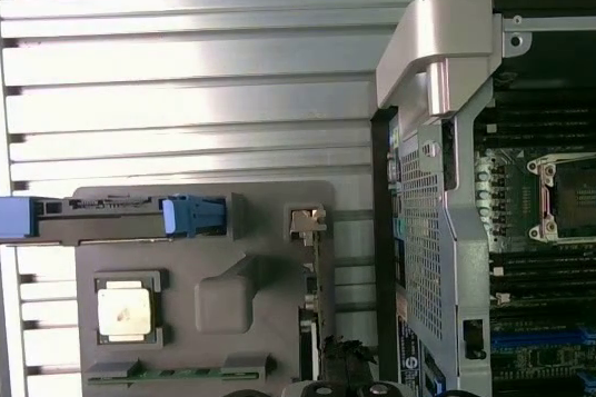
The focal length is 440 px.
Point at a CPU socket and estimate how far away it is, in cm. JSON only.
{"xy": [588, 190], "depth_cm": 36.3}
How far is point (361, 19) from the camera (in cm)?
37.0
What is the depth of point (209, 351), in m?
0.374
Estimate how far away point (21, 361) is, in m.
0.375
